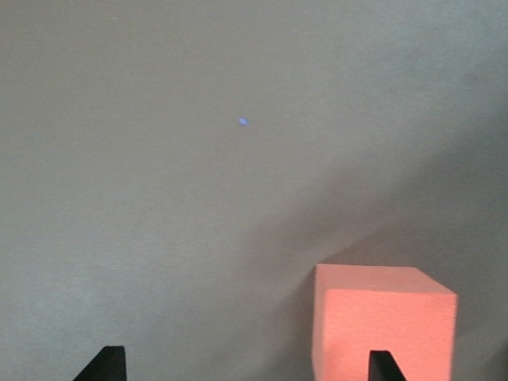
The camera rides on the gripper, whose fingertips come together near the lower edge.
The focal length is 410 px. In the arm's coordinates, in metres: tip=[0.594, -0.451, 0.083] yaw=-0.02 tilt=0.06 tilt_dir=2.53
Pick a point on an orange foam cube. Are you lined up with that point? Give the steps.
Orange foam cube: pixel (386, 336)
Spot straight below the gripper: (264, 308)
Offset right in the image: about 0.061 m
Offset up in the image: about 0.004 m
Image right, in the arm's axes = (cos(yaw), sin(yaw)) = (cos(-0.02), sin(-0.02)) = (1.000, -0.020)
Image up, in the arm's axes = (-sin(yaw), cos(yaw)) = (0.020, 1.000)
Move = offset right * image right + offset up * image up = 0.061 * (1.000, -0.020) + 0.004 * (0.020, 1.000) = (0.061, 0.003) m
Target = tip + move = (0.594, -0.451) + (0.061, 0.003) = (0.655, -0.448) m
Distance to move = sqrt(0.061^2 + 0.003^2) = 0.061 m
Lined up (within 0.02 m)? 0.061 >= 0.02, so no
